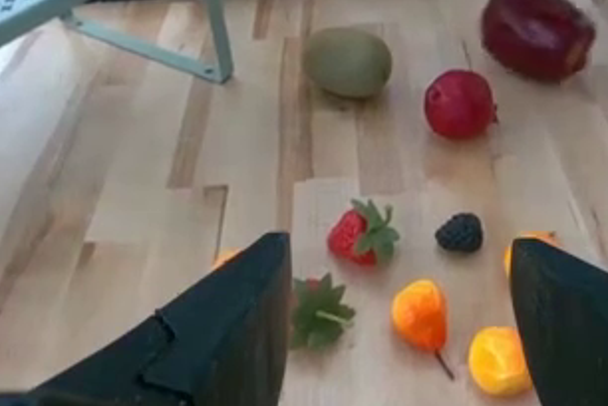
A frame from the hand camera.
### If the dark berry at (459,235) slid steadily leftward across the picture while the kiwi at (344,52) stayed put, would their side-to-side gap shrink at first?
yes

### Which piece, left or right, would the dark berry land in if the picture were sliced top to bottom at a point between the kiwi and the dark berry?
right

